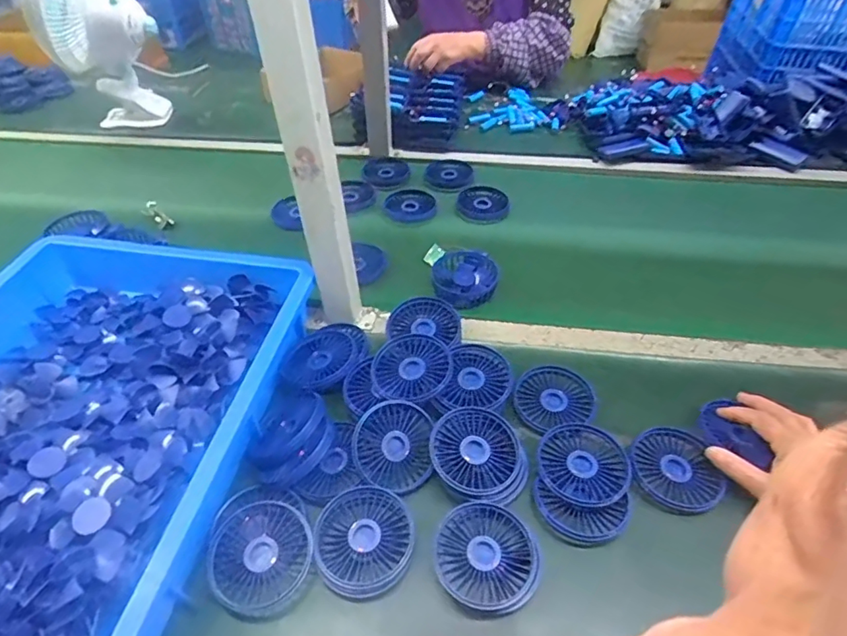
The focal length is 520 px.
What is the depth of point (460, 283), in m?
0.720
